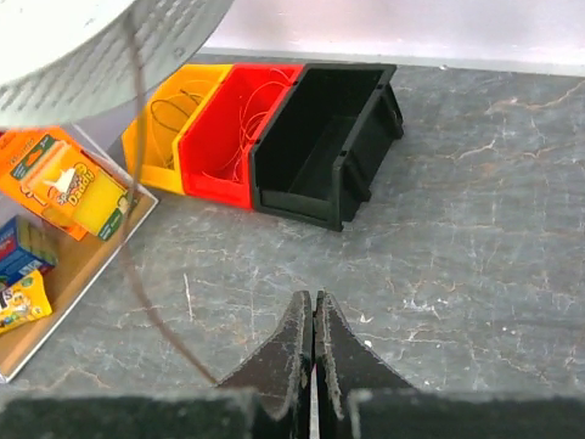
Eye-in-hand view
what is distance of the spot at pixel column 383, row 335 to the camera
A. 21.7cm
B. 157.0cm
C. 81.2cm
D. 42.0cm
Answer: D
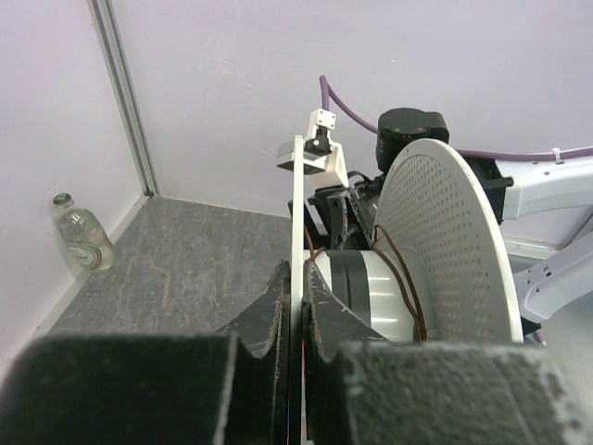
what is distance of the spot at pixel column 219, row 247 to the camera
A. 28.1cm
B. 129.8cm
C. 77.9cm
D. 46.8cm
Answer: C
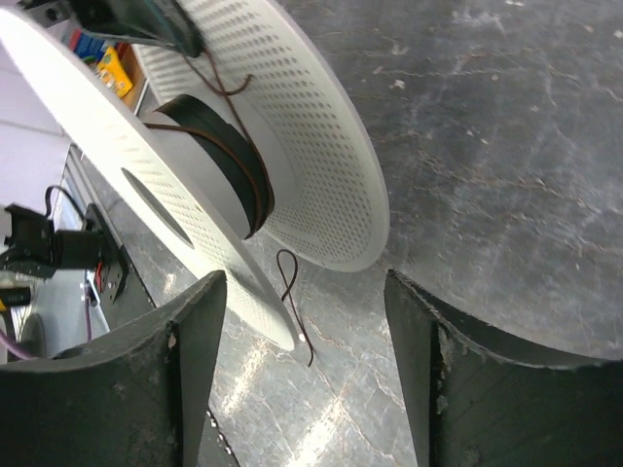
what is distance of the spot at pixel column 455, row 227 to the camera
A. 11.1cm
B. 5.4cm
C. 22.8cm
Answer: C
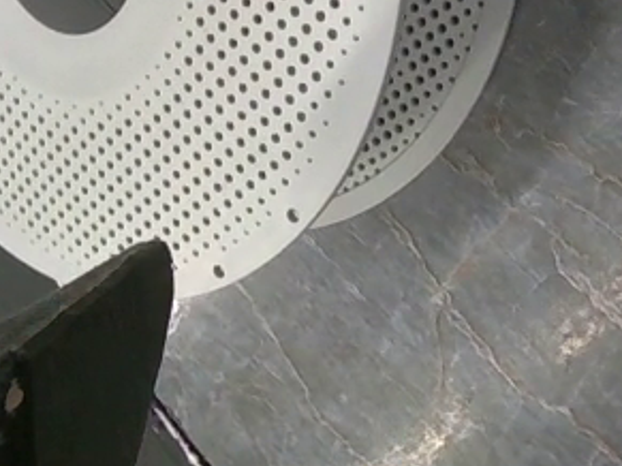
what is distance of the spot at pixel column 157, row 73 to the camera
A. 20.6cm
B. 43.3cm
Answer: A
